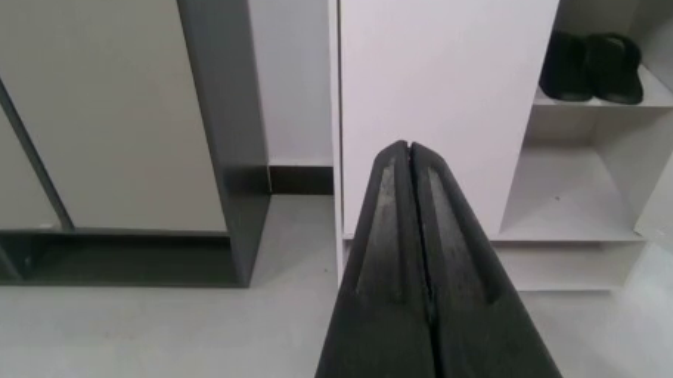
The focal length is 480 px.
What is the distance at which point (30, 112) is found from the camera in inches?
25.00

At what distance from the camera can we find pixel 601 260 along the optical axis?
0.812 m

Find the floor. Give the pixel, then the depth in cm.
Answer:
(121, 349), 77.8 cm

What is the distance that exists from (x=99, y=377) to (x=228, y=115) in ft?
1.399

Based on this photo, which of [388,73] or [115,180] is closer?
[388,73]

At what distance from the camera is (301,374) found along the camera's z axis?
0.736 meters

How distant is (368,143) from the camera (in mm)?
632

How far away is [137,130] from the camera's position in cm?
64.0

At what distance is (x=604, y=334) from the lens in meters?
0.763

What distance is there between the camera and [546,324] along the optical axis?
778 mm

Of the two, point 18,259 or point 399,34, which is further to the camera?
point 18,259

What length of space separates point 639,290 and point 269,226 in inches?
26.10

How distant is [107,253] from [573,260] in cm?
78.2

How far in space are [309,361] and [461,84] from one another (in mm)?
460

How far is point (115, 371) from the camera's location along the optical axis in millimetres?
755

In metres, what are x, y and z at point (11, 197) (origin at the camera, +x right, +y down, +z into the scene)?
(-0.457, 0.011, 0.727)

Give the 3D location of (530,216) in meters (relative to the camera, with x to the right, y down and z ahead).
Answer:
(0.306, 0.043, 0.762)

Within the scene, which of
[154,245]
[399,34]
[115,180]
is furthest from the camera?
[154,245]
